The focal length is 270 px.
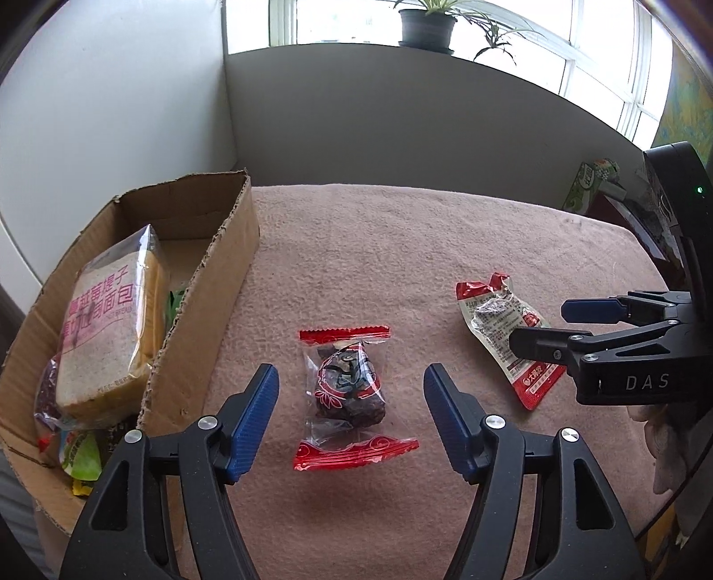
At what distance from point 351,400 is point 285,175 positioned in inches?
28.51

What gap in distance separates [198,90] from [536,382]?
0.680 meters

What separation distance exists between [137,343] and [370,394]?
115 millimetres

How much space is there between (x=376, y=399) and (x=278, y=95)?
70.3 cm

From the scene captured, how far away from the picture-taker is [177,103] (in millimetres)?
321

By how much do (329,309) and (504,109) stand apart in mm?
760

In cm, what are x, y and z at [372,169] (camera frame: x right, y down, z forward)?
(5.7, -35.0, 69.9)

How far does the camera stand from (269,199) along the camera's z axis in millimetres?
271

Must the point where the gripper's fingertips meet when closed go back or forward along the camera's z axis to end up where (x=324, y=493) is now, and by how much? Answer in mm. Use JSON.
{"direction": "back", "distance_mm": 20}

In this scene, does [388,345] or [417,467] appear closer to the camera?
[417,467]

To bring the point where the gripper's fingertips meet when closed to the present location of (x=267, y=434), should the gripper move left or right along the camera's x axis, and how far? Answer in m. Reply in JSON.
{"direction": "left", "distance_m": 0.045}

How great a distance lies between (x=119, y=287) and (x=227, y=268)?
7.0cm

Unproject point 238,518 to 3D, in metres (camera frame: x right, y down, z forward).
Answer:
(-0.057, 0.113, 0.096)

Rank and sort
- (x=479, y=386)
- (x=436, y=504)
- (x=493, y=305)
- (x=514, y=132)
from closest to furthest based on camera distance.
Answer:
(x=436, y=504) < (x=479, y=386) < (x=493, y=305) < (x=514, y=132)

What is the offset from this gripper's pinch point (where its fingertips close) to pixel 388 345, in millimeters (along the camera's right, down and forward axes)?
(24, -4, 40)

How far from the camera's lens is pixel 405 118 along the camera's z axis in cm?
58.5

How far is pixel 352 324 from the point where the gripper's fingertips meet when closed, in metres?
0.052

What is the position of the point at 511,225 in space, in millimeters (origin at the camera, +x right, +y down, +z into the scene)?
(181, -79, 265)

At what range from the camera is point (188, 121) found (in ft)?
1.233

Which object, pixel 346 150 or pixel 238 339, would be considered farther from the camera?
pixel 346 150

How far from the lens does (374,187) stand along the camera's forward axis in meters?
0.293

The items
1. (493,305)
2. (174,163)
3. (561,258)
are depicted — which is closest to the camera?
(493,305)

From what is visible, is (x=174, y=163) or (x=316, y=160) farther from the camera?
(x=316, y=160)

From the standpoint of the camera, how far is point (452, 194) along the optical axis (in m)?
0.297

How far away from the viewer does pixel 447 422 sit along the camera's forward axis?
0.081 m

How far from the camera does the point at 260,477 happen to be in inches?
4.45

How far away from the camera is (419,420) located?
0.138 meters
